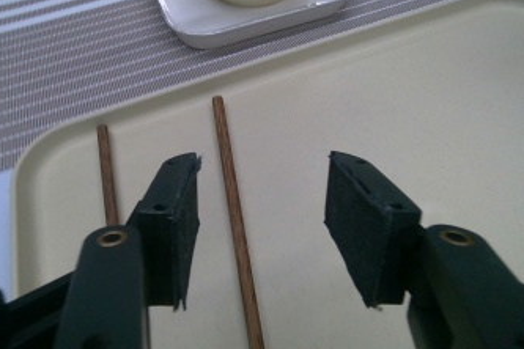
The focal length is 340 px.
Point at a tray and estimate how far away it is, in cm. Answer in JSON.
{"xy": [210, 22], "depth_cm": 27.0}
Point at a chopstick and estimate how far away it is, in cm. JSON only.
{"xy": [249, 304], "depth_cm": 14.9}
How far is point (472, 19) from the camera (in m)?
0.253
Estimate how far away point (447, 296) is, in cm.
5.6
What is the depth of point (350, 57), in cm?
23.7
